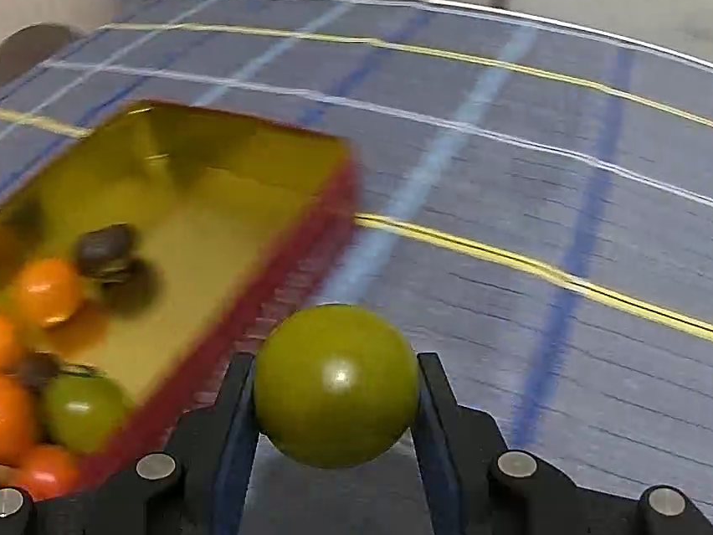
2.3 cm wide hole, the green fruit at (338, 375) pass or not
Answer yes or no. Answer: no
